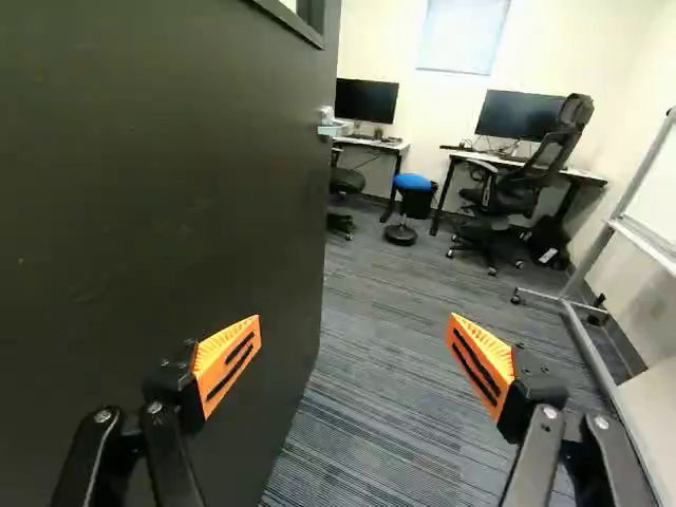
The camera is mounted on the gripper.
Of the two, pixel <576, 404> and pixel <483, 124>, the farther is pixel <483, 124>.
In the depth comparison of pixel <437, 332> and pixel <607, 263>, the closer one is pixel <437, 332>.
In camera coordinates, pixel <622, 324> has a depth of 1.46 m.
